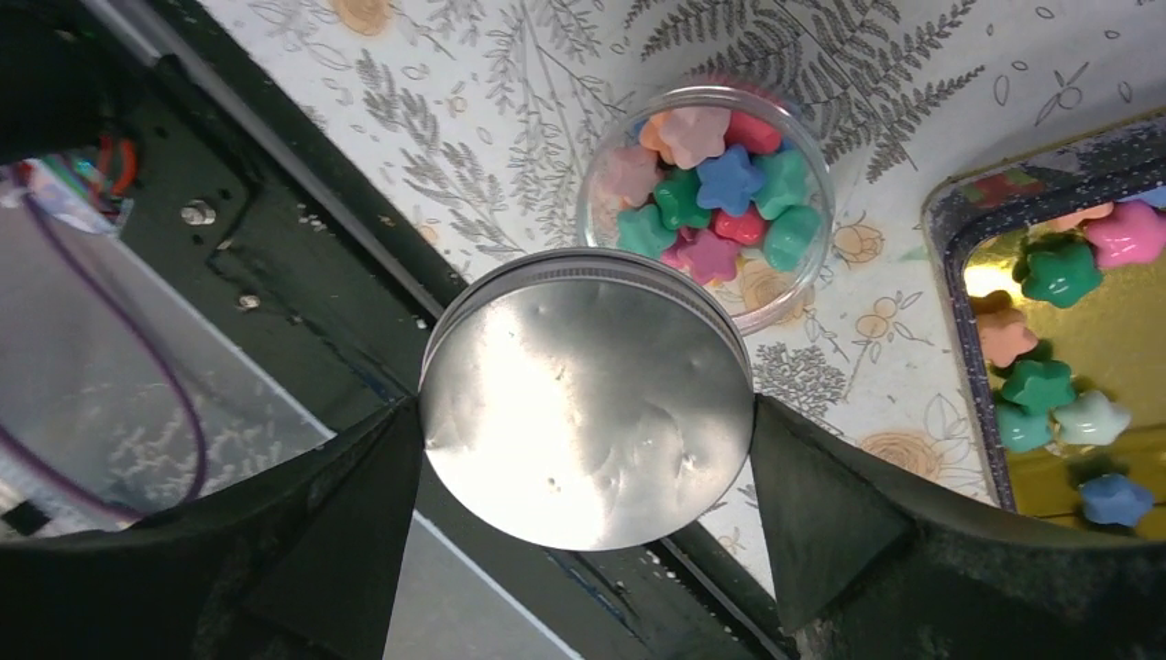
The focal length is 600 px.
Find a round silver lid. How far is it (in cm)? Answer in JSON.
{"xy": [587, 398], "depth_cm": 13.4}
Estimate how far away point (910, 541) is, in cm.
7.2
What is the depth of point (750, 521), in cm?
32.9
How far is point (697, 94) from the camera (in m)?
0.199
